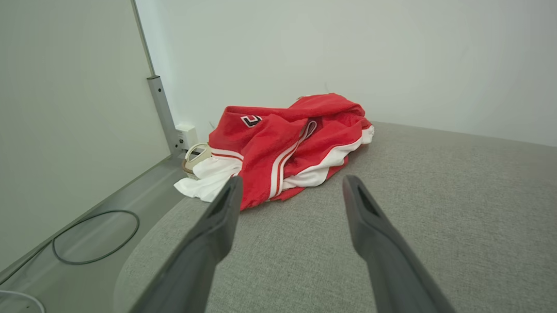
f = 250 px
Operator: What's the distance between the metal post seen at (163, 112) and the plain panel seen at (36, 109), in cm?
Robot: Around 33.8 centimeters, point to point.
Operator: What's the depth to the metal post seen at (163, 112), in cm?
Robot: Close to 85.9 centimeters.
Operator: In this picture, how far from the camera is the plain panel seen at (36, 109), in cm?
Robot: Somewhere near 56.1 centimeters.
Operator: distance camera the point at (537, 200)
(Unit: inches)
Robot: It's roughly 10.0 inches from the lens.
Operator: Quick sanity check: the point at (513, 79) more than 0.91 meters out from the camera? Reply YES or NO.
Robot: NO
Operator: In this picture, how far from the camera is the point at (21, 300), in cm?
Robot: Maybe 54.7 centimeters.
